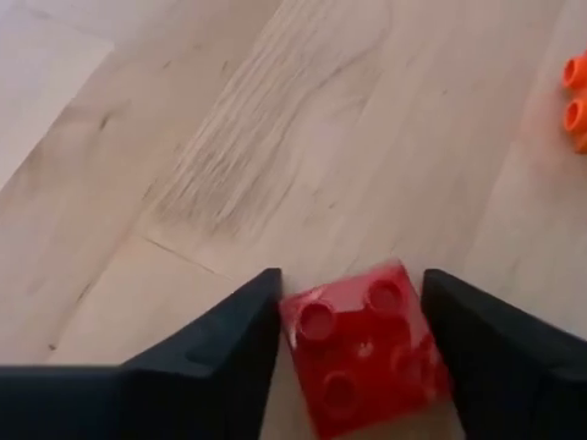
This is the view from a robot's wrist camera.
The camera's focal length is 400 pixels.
I want to know how far pixel x=37, y=320 is from the camera. roughly 4.3 inches
Which of pixel x=175, y=325 and pixel x=328, y=357 is the camera farther from? pixel x=175, y=325
From this vantage point, how far off is pixel x=274, y=48? roughly 5.3 inches
So how far away from us is pixel x=29, y=278 in this picture? roughly 4.5 inches
Range to pixel x=148, y=163? roughly 4.9 inches
camera to pixel x=437, y=153 distance pls roughly 4.5 inches
